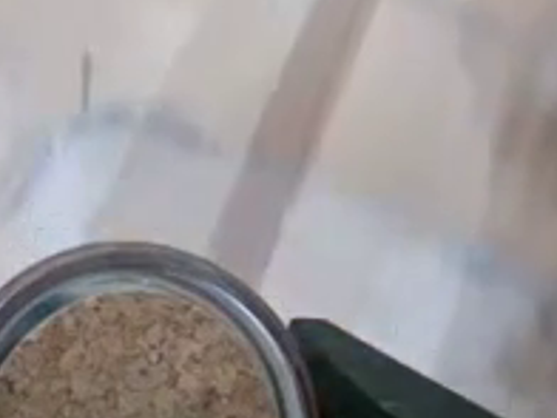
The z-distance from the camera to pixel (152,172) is 9.3 inches.
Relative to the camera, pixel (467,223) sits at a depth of 9.7 inches.
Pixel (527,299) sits 9.5 inches from the camera.
